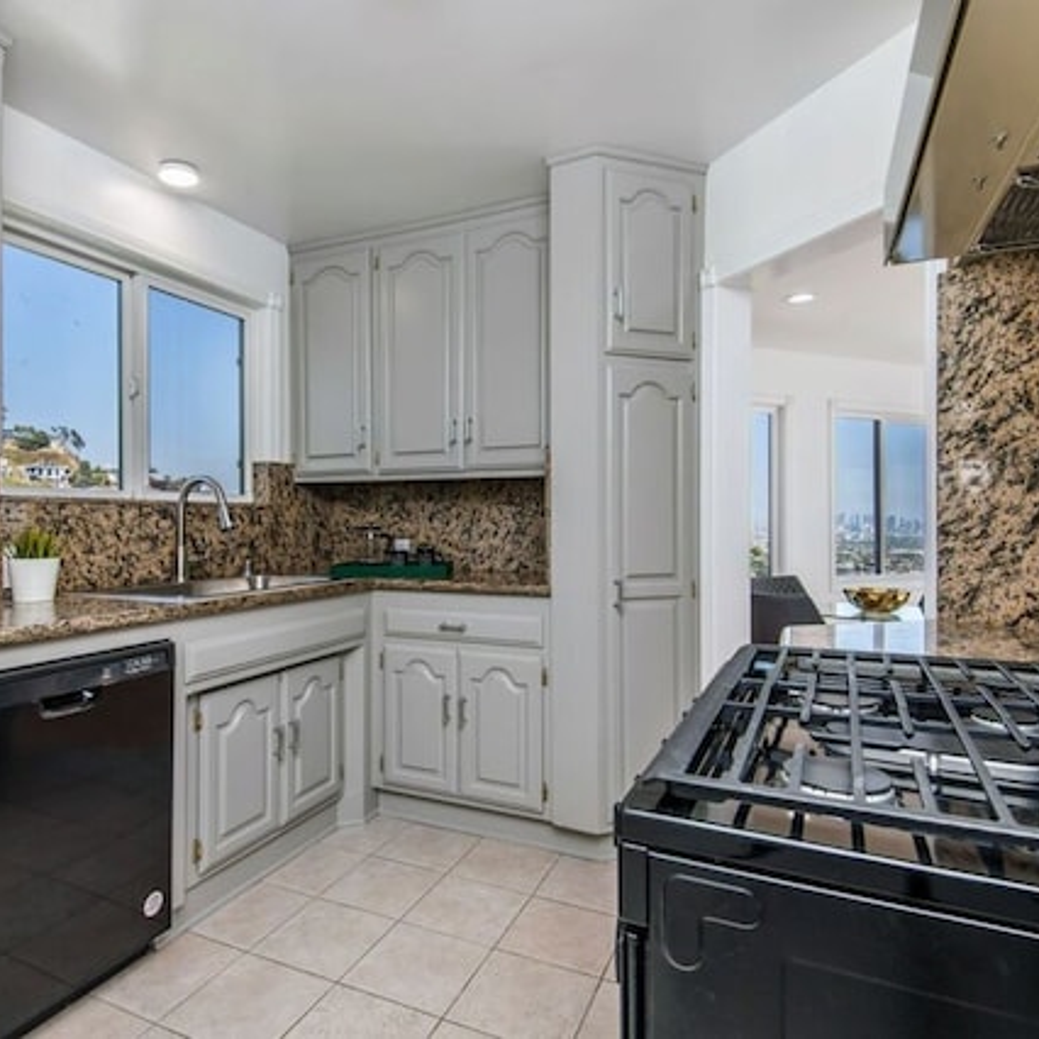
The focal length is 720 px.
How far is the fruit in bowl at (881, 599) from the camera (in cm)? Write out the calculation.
Edges: (845, 594), (910, 596)
Actual span ≈ 25.3 cm
Span in the image = √((910 - 845)² + (596 - 594)²) = 65 px
Depth = focal length · actual span / span in the image = 720 · 25.3 / 65 = 280.2 cm
